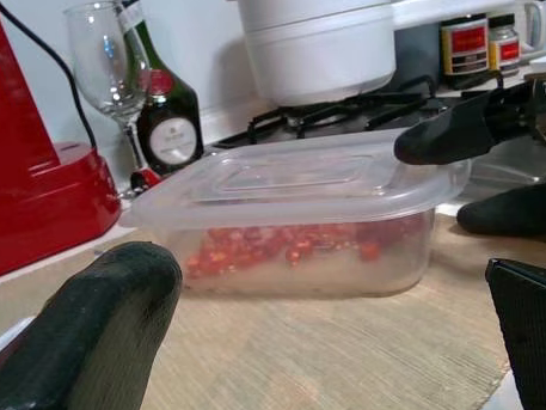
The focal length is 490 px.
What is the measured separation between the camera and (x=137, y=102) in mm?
533

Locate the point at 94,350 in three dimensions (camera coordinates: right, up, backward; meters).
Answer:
(-0.023, -0.019, -0.063)

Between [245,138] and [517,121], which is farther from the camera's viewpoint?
[245,138]

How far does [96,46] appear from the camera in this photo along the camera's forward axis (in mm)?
498

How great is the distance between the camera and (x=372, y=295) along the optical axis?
245mm

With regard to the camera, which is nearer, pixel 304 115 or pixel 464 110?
pixel 464 110

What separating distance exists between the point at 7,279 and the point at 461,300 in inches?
13.42

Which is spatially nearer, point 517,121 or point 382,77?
point 517,121

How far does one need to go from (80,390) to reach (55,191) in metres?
0.393

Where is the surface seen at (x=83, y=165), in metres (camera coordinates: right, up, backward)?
(-0.168, 0.035, -0.438)

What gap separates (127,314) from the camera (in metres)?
0.074

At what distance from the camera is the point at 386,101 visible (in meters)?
0.582

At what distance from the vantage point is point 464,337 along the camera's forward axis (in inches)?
7.97

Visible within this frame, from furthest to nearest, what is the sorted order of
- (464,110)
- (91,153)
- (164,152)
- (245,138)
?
1. (245,138)
2. (164,152)
3. (91,153)
4. (464,110)

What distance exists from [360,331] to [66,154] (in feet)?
1.184

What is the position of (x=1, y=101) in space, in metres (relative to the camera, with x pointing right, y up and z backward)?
(-0.219, 0.084, -0.403)

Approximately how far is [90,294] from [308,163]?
0.246 metres

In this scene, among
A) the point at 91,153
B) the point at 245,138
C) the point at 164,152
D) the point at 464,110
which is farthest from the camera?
the point at 245,138

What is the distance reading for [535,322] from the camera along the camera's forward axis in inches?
3.17

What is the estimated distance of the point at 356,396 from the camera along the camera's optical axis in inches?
7.27

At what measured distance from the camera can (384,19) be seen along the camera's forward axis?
57.3 centimetres

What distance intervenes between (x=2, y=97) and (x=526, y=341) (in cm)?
42.9
